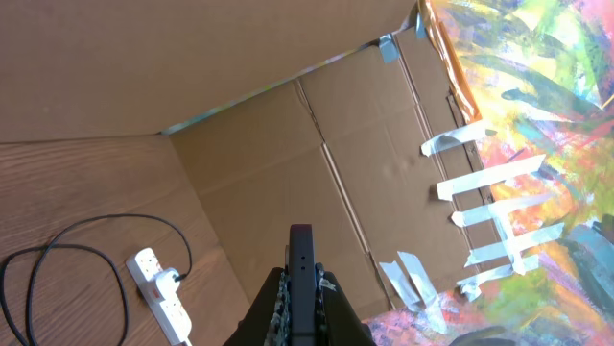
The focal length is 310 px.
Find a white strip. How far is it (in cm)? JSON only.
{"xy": [502, 172], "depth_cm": 94.1}
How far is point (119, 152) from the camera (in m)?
0.73
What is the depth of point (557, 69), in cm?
89.8
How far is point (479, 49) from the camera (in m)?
0.90
